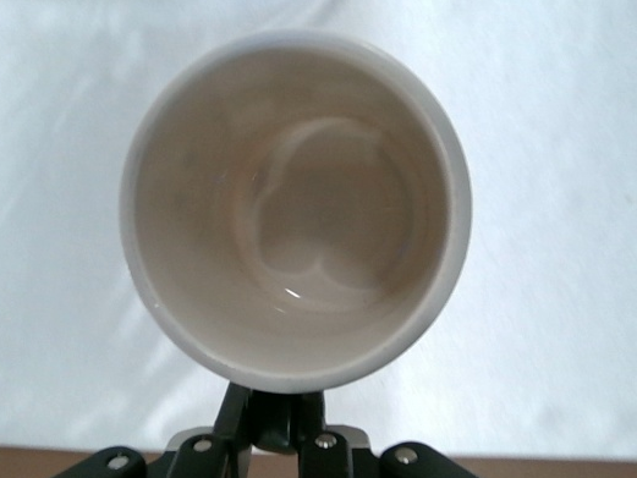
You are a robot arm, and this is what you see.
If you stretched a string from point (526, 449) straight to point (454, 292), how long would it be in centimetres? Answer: approx. 9.9 cm
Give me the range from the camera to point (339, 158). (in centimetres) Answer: approx. 19.8 cm
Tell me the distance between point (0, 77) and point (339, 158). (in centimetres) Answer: approx. 27.2 cm
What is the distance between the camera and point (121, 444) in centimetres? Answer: approx. 30.4 cm
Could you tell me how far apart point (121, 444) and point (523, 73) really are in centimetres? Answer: approx. 34.3 cm
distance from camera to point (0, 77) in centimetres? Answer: approx. 32.0 cm
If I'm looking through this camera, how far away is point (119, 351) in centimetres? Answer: approx. 30.6 cm
